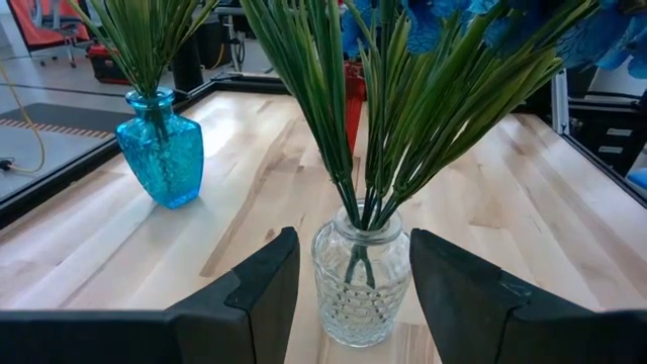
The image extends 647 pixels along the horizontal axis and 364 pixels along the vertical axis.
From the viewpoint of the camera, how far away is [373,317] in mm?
215

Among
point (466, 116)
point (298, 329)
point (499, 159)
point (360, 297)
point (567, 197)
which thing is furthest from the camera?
point (499, 159)

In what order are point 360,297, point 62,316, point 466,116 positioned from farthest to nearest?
point 360,297
point 466,116
point 62,316

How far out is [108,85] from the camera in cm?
347.6

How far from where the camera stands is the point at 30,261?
304 mm

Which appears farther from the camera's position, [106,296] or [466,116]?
[106,296]

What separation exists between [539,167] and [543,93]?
0.274 m

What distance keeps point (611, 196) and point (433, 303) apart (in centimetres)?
48.3

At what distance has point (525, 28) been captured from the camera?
9.7 cm

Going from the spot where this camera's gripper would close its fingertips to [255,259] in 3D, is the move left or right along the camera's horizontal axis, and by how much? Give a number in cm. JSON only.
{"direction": "left", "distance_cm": 2.8}

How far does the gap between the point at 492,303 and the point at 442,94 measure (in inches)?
3.06

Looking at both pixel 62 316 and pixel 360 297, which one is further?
pixel 360 297

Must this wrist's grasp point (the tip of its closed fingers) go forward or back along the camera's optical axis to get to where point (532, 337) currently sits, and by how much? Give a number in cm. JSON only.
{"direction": "back", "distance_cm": 5.8}

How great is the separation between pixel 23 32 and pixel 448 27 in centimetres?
600.5

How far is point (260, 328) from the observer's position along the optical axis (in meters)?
0.064

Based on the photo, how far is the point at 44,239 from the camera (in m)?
0.329

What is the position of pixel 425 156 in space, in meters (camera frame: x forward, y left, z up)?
(0.134, -0.040, 0.012)

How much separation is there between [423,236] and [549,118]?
2.379 feet

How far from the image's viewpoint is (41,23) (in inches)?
163.88

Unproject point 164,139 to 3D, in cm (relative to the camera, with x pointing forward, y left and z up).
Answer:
(33.7, 16.7, 4.8)

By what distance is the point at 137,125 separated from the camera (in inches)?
13.03

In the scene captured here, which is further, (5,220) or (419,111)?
(5,220)

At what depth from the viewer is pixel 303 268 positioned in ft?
1.013

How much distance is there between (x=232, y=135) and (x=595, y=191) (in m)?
0.545

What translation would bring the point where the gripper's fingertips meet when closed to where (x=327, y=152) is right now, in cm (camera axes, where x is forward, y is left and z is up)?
(2.9, 1.0, 3.3)

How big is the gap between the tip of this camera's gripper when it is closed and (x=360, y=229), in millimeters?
67

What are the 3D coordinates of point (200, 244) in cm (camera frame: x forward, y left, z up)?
(33.1, 12.7, -6.0)
